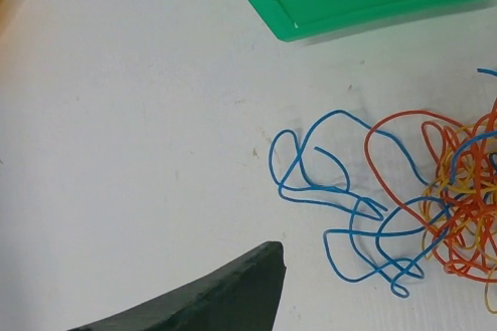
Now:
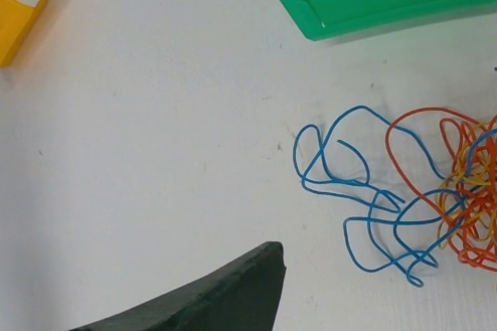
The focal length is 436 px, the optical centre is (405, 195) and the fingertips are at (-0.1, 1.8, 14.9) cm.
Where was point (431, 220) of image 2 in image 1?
[414, 231]
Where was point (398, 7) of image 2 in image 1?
[375, 6]
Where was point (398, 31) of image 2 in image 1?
[376, 30]
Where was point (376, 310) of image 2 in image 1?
[361, 320]
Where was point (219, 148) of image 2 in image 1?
[192, 154]
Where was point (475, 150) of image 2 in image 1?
[459, 155]
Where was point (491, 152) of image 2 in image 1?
[476, 157]
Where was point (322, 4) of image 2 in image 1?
[293, 3]
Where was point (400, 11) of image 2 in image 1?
[377, 10]
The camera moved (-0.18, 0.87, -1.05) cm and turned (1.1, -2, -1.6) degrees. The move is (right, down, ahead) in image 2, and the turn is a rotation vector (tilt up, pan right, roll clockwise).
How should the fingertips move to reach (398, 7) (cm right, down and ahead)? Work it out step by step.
In image 1: (375, 6)
Lens distortion: small
Corrected for the turn = (375, 6) rotated by (-1.1, 2, 1.6) degrees = (396, 16)
Disparity in y = 16 - 7 = 9 px, too small to triangulate
Depth ≈ 23.0 cm
Right of the camera = (x - centre x) · depth / focal length = (398 - 405) · 23.0 / 436 = -0.4 cm
Down from the camera = (y - centre y) · depth / focal length = (7 - 195) · 23.0 / 436 = -9.9 cm
From the fingertips = (right, down, depth) - fingertips = (-0.4, -9.9, 23.0) - (-0.1, 1.8, 14.9) = (-0.3, -11.7, 8.1) cm
Is that point where the fingertips would close? no
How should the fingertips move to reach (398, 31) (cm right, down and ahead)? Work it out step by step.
In image 1: (376, 30)
Lens distortion: small
Corrected for the turn = (376, 30) rotated by (-1.1, 2, 1.6) degrees = (396, 39)
Disparity in y = 39 - 31 = 8 px, too small to triangulate
Depth ≈ 26.7 cm
Right of the camera = (x - centre x) · depth / focal length = (398 - 405) · 26.7 / 436 = -0.4 cm
Down from the camera = (y - centre y) · depth / focal length = (31 - 195) · 26.7 / 436 = -10.0 cm
From the fingertips = (right, down, depth) - fingertips = (-0.4, -10.0, 26.7) - (-0.1, 1.8, 14.9) = (-0.3, -11.8, 11.8) cm
Is that point where the fingertips would close? no
